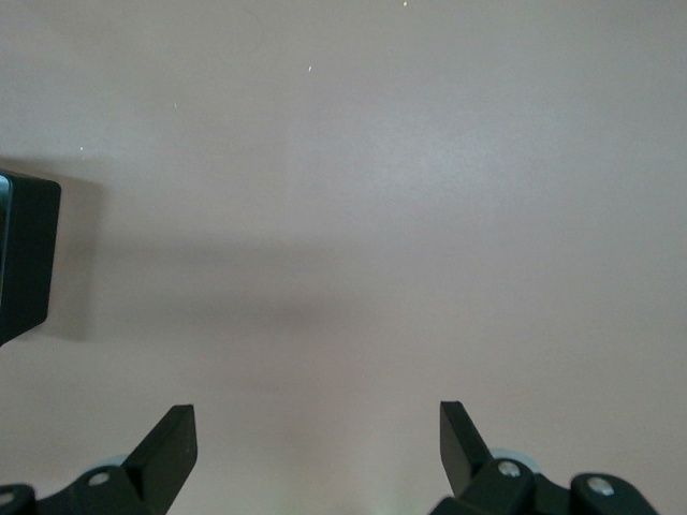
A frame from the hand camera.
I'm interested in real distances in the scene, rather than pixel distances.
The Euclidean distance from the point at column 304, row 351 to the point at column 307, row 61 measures 42 centimeters.
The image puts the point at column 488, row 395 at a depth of 64 centimeters.
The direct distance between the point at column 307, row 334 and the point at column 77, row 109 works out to 47 centimeters.
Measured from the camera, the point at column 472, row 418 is 65 centimeters away.
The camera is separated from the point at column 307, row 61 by 58 centimeters.
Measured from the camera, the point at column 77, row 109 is 60 centimeters away.
